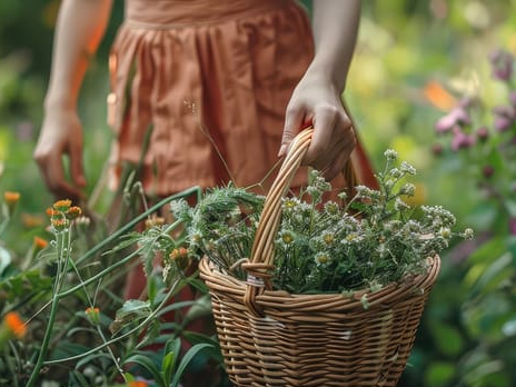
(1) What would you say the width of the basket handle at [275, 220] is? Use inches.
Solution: 0.8 in
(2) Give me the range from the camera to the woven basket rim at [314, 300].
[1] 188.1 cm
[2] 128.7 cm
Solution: 2
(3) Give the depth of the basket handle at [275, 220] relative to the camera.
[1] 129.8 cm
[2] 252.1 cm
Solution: 1
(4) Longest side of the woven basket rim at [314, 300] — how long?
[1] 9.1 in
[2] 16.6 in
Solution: 1
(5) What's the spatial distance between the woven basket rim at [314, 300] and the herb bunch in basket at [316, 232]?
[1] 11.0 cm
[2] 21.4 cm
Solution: 1
